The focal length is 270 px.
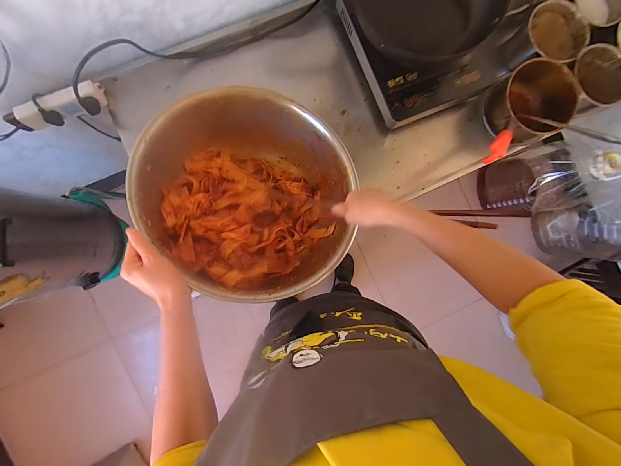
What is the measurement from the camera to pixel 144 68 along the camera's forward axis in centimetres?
62.6

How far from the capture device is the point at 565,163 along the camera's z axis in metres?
1.071

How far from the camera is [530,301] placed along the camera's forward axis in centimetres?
26.2

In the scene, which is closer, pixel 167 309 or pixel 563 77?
pixel 167 309

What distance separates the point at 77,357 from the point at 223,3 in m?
1.619

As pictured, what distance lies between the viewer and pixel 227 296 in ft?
1.331

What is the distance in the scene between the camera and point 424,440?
0.520 ft

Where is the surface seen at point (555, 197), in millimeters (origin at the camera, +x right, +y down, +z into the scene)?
(929, -133, 1025)

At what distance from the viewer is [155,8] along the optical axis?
0.532 m

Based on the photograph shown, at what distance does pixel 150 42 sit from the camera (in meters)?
0.591

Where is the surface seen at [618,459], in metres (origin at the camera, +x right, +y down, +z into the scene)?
(0.147, 0.108, 0.129)

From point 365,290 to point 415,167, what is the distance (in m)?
0.744

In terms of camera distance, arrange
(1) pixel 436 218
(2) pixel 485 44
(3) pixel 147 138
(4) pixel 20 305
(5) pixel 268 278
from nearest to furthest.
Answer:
1. (1) pixel 436 218
2. (3) pixel 147 138
3. (5) pixel 268 278
4. (2) pixel 485 44
5. (4) pixel 20 305

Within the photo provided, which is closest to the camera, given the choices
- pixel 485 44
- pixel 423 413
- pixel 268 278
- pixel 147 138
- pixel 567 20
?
pixel 423 413

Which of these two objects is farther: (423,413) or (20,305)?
(20,305)

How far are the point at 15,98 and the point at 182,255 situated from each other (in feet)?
1.703

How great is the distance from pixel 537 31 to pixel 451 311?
890 mm

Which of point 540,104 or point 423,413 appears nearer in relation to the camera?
point 423,413

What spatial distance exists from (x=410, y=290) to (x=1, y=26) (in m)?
1.338

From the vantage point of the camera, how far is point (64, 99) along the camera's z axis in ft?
1.896

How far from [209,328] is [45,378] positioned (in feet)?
2.601

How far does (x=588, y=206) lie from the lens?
1.144 metres

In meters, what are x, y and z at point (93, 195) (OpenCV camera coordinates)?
(-0.698, -0.119, 0.870)
